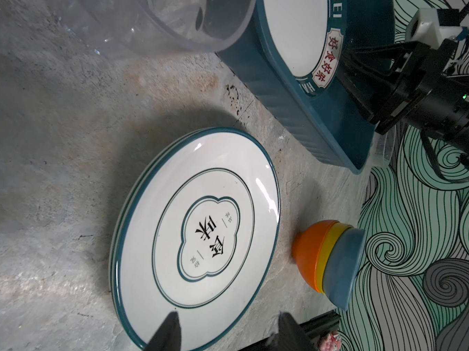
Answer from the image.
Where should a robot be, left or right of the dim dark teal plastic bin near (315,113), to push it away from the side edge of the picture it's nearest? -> right
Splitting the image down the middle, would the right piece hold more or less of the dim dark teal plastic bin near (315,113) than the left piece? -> more
